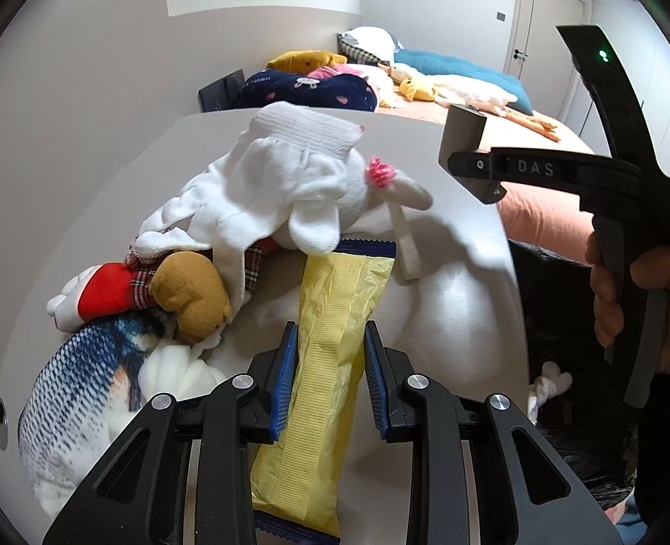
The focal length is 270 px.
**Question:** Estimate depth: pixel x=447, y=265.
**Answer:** 190 mm.

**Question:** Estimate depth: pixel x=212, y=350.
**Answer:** 150 mm.

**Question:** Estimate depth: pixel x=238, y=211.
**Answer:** 142 mm.

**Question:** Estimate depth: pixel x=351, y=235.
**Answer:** 205 mm.

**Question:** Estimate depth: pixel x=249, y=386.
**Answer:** 74 mm.

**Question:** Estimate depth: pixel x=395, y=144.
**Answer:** 295 mm.

